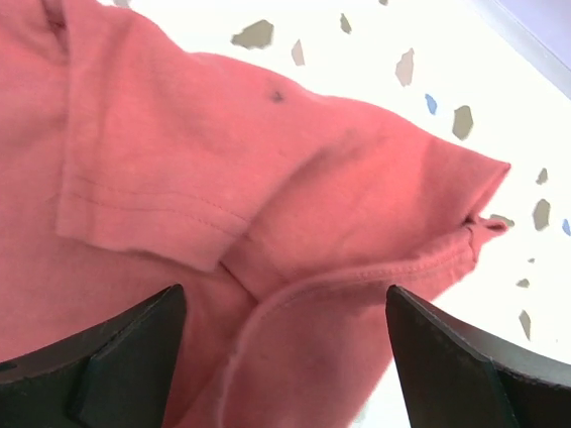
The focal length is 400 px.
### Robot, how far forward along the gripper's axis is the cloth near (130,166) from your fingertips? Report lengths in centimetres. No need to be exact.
~3 centimetres.

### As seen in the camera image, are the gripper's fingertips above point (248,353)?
Yes.

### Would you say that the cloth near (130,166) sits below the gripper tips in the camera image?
No.

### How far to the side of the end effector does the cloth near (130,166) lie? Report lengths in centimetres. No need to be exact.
5 centimetres to the left.

